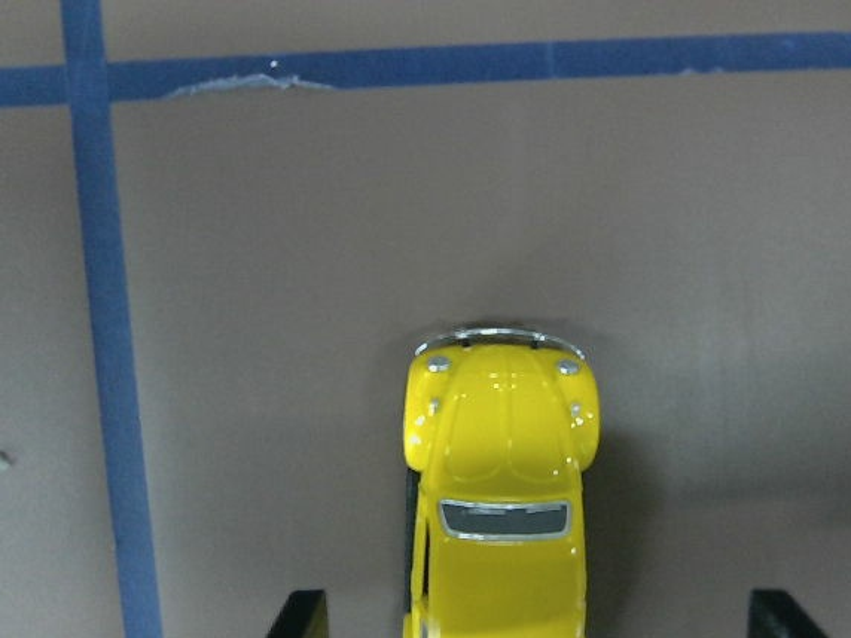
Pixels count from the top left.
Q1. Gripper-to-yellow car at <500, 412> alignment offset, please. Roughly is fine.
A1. left 1 cm / up 5 cm

